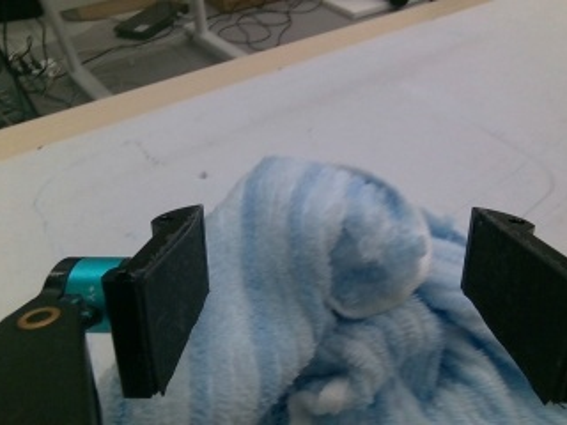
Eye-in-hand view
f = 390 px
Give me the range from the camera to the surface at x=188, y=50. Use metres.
The depth is 1.82 m.

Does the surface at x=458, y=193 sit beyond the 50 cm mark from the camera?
No.

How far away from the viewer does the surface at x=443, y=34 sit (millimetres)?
I'd say 391 mm.

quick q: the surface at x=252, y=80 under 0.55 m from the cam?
Yes.

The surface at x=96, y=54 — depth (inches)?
The depth is 71 in.

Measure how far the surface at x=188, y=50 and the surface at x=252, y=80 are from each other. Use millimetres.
Around 1683 mm, point to point.

